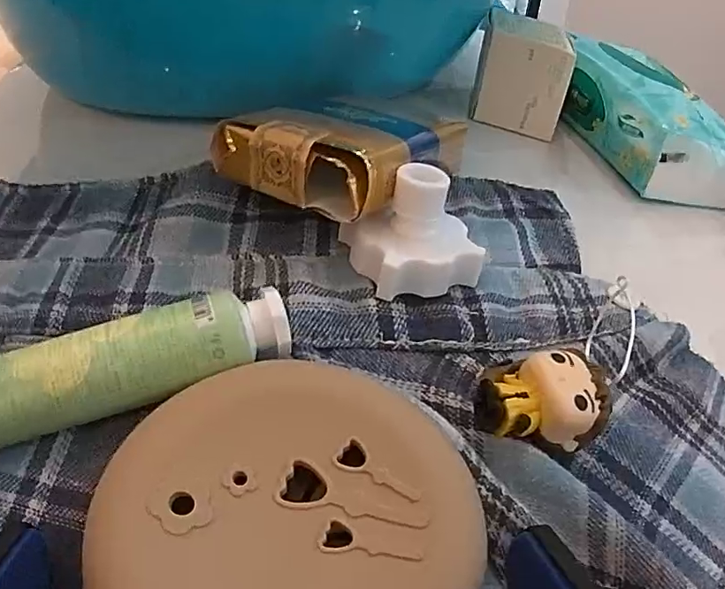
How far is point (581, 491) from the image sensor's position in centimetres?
11.5

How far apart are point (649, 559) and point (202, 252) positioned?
152 millimetres

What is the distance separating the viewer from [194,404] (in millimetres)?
111

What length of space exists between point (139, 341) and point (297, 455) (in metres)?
0.05

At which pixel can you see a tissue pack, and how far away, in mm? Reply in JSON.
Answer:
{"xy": [649, 135], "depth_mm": 221}

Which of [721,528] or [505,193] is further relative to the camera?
[505,193]

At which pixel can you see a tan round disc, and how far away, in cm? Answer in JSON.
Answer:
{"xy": [286, 577], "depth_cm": 8.7}

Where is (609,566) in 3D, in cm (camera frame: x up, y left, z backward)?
(-5.9, -5.9, -10.4)

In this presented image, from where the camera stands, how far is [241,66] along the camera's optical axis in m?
0.20

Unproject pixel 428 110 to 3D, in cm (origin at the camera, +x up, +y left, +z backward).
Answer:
(9.4, -3.5, -26.5)

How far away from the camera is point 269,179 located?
157mm

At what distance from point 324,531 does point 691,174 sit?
24.3cm

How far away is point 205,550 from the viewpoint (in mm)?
89

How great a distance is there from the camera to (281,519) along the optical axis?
3.78 inches

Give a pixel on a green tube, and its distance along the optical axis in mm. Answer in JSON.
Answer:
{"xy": [65, 374], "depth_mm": 111}

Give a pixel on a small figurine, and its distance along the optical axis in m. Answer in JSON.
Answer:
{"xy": [552, 392], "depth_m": 0.124}

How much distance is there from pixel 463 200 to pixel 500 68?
0.09 m

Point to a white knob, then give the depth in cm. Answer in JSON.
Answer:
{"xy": [415, 241], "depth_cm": 15.5}

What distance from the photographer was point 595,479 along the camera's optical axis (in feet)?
0.42

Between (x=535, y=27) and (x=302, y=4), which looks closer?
(x=302, y=4)

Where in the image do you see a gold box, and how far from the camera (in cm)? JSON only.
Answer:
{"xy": [304, 162], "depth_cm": 14.7}

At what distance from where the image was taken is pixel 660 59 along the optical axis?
1226 mm

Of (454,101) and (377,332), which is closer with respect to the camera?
(377,332)
